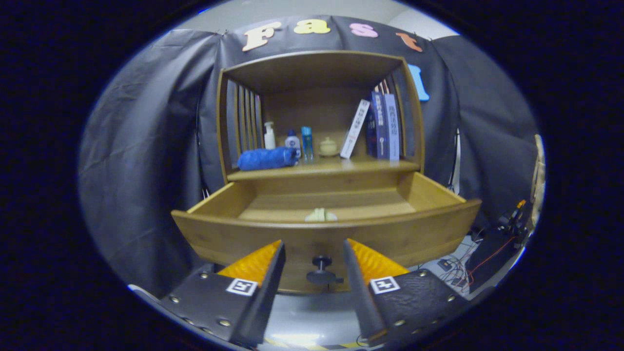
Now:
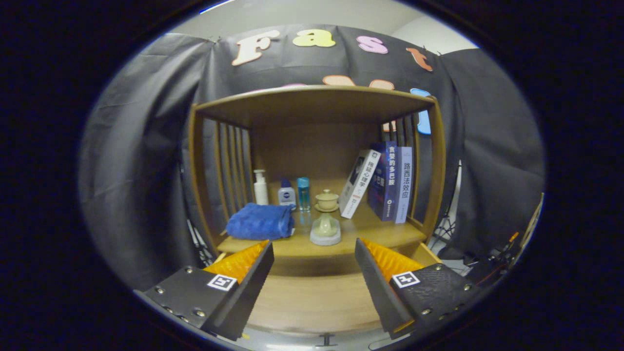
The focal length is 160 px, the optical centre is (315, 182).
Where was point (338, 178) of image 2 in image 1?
[337, 131]
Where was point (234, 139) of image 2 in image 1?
[249, 100]
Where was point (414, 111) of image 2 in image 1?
[393, 70]
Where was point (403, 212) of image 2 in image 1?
[395, 149]
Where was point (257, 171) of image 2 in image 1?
[267, 124]
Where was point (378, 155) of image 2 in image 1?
[367, 103]
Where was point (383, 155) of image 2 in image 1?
[372, 103]
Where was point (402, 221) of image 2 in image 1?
[396, 157]
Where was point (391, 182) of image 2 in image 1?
[380, 123]
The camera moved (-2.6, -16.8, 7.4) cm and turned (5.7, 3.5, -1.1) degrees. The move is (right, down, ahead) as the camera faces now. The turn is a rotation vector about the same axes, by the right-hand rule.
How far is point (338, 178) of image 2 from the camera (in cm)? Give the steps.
Match in image 1: (337, 131)
Lens distortion: too large to triangulate
Estimated depth ≈ 62.6 cm
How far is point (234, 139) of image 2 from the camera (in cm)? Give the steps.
Match in image 1: (249, 100)
Lens distortion: too large to triangulate
Estimated depth ≈ 44.2 cm
